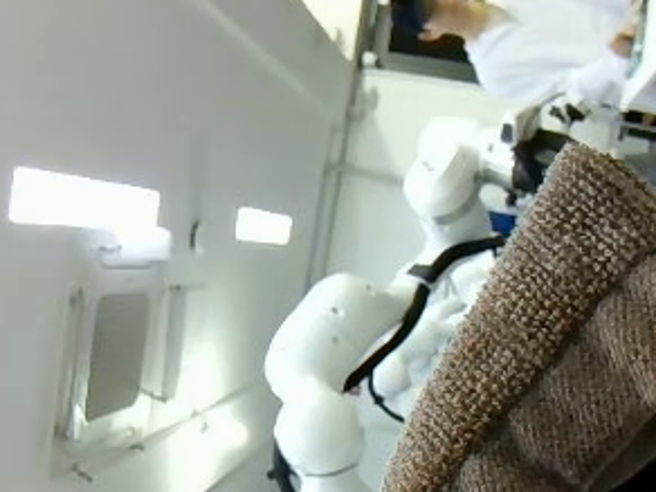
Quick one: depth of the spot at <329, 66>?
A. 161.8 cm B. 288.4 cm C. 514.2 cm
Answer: C.
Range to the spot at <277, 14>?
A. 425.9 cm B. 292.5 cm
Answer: A.
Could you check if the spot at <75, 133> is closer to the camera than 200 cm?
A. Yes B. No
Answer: B.
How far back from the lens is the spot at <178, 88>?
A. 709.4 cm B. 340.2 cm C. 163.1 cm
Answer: B.
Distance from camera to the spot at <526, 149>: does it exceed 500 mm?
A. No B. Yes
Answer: B.
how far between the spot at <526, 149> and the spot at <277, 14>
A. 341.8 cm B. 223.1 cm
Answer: A.
